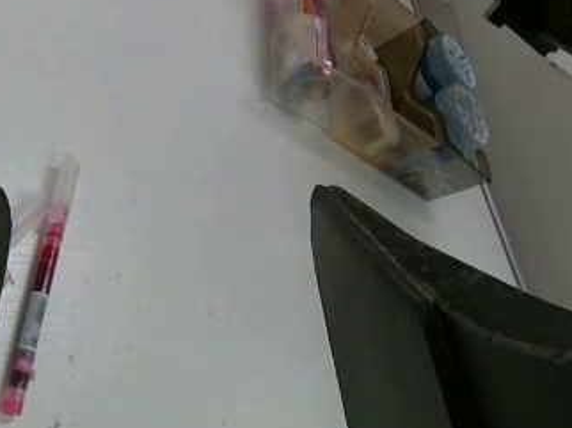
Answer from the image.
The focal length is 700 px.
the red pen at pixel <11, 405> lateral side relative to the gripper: left
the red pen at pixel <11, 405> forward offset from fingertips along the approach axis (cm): 1.5
